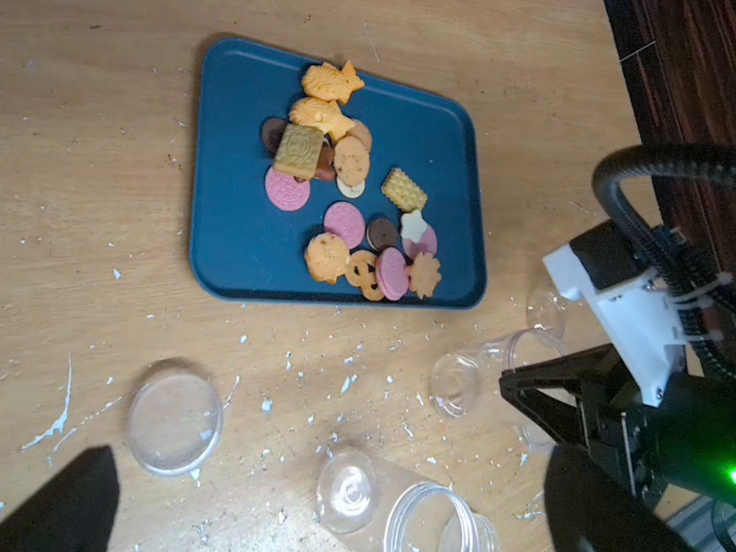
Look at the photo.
Does reaching the blue tray at (241, 227) mean moving the hand left or right? Answer: left
how far to the cookies at (350, 187) from the fingertips
Report lengths in cm. Leave out the unit. Answer: 34.9
What advance is still needed to bring the fingertips level with the blue tray at (241, 227) in cm? Leave out the unit. Answer: 27.6
